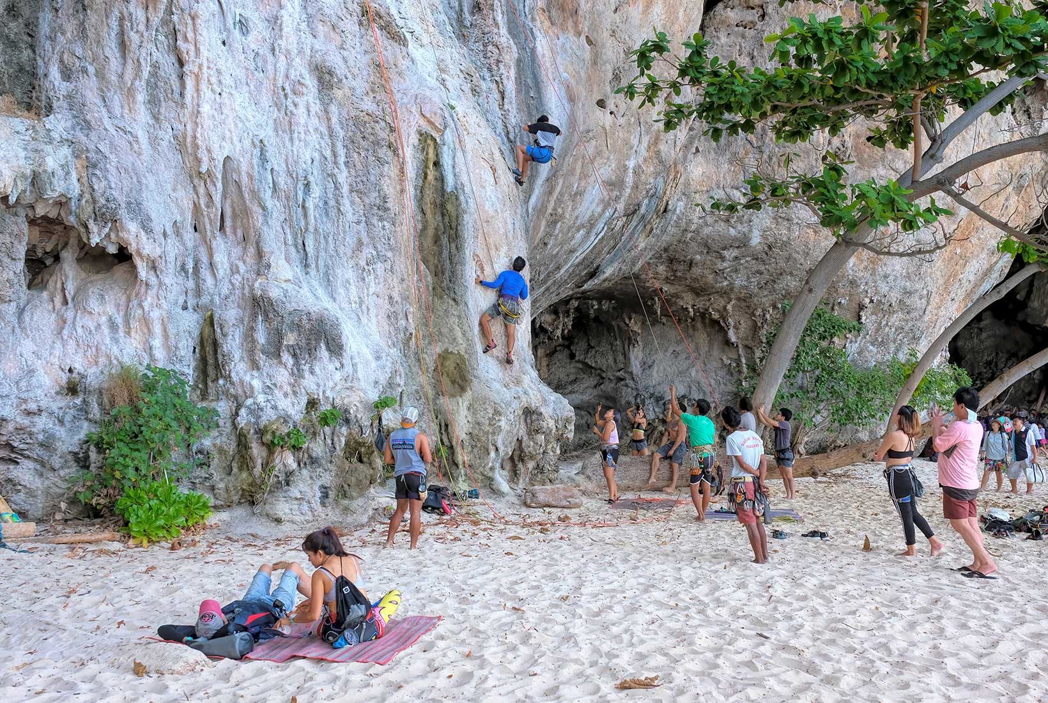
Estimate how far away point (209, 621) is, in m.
4.445
